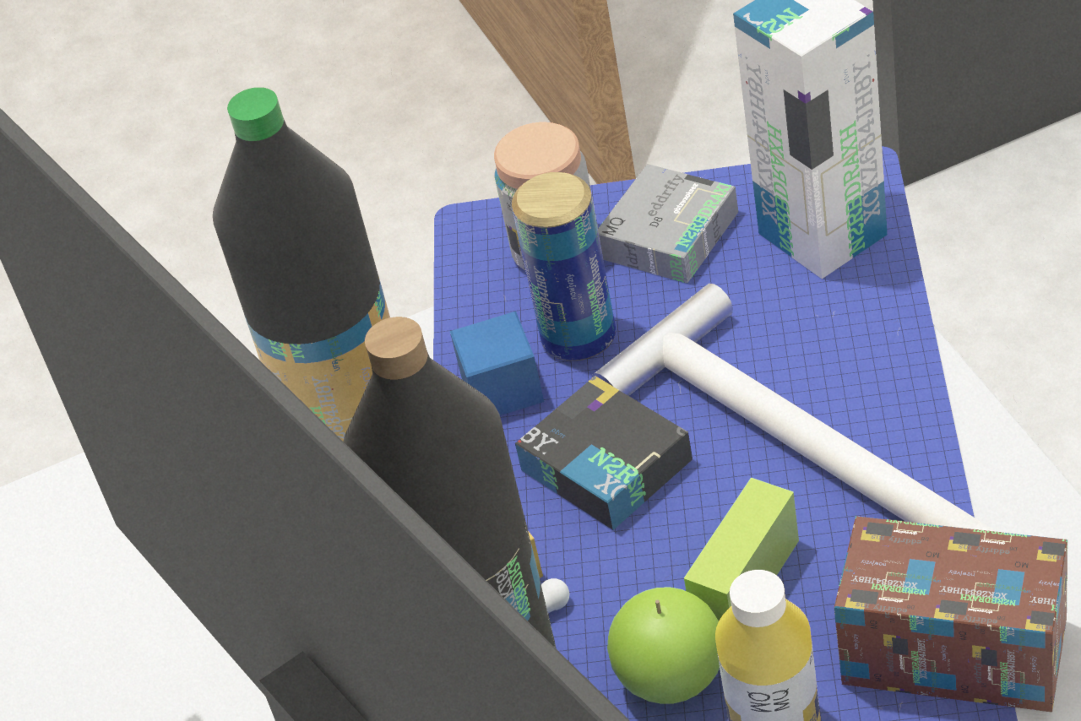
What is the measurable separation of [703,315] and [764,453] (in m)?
0.119

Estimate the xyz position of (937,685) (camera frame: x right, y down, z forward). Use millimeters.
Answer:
(231, 190, 1353)

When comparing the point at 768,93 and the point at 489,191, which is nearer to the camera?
the point at 768,93

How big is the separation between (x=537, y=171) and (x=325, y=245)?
25.4 centimetres

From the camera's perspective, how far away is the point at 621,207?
166.7cm

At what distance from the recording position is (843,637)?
1344 mm

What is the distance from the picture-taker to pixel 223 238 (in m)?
1.393

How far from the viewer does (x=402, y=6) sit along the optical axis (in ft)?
11.490

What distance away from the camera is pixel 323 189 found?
138.1 centimetres

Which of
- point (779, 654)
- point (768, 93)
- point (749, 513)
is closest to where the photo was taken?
point (779, 654)

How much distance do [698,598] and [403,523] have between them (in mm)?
564

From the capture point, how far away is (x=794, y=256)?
1.637 meters

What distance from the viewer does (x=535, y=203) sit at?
1.520 m

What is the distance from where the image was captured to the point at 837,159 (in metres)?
1.561

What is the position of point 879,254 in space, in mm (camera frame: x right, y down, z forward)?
(238, -75, 1630)

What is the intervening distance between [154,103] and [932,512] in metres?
2.208

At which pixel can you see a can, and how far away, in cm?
(564, 265), 153.3 cm

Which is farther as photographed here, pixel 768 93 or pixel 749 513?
pixel 768 93
